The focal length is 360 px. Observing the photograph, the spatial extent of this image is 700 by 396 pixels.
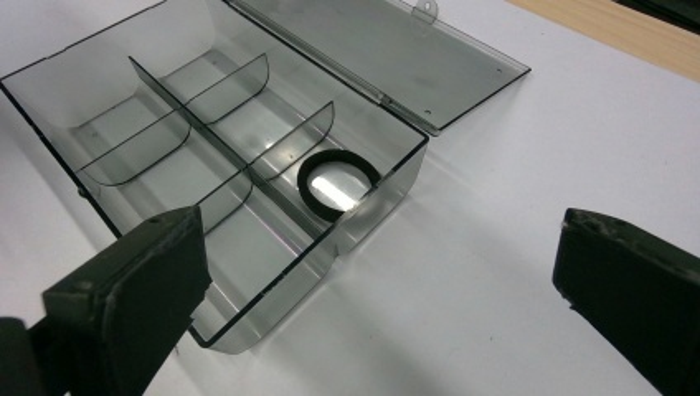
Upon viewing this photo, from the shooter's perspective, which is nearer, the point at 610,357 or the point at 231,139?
the point at 610,357

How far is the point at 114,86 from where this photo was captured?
0.223 metres

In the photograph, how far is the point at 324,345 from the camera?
0.160 m

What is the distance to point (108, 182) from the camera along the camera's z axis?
7.61 inches

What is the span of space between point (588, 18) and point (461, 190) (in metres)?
0.235

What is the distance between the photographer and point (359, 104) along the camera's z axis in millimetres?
186

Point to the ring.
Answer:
(339, 187)

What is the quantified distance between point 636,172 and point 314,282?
19.1 cm

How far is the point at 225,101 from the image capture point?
21.9 centimetres

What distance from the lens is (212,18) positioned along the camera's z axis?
0.241 meters

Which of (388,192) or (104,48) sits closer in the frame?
(388,192)

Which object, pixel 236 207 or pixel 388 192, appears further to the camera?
pixel 236 207

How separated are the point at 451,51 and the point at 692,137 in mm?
155

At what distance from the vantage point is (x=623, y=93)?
23.3 centimetres

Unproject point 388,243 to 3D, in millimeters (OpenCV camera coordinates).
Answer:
(20, 24, 184)

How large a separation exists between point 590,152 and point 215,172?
0.719 feet

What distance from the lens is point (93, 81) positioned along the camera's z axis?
212mm

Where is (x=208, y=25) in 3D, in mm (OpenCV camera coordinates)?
(-96, -117, 244)
